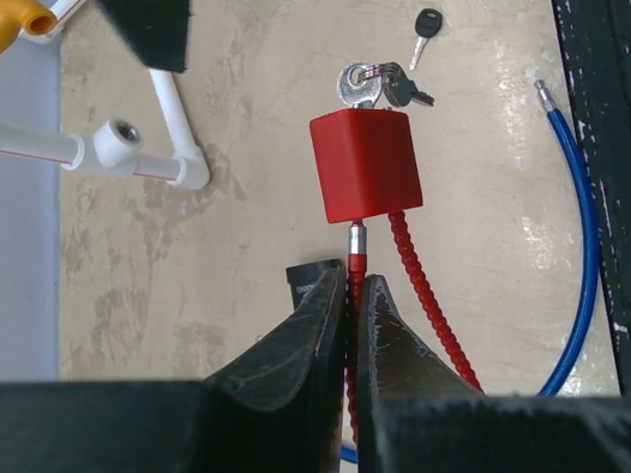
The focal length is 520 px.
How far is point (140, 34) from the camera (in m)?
0.146
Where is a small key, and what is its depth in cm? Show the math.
Location: (430, 18)
Opposite edges: (412, 55), (435, 9)
Size in the image = √((435 - 412)² + (55 - 9)²) = 51 px
Real size ≈ 5.1 cm
Distance = focal length · real size / size in the image = 520 · 5.1 / 51 = 52.0 cm
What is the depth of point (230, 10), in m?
0.642
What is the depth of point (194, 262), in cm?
61.9
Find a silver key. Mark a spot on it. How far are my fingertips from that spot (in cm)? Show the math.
Where the fingertips would meet: at (355, 285), depth ≈ 14.8 cm
Silver key: at (359, 93), depth ≈ 15.5 cm
Ahead = object depth - fingertip depth = 15.5 - 14.8 = 0.7 cm
Right of the fingertips ≈ 0.1 cm
Down from the fingertips ≈ -5.6 cm
Straight-line distance = √(ahead² + right² + down²) = √(0.7² + 0.1² + (-5.6)²) = 5.6 cm
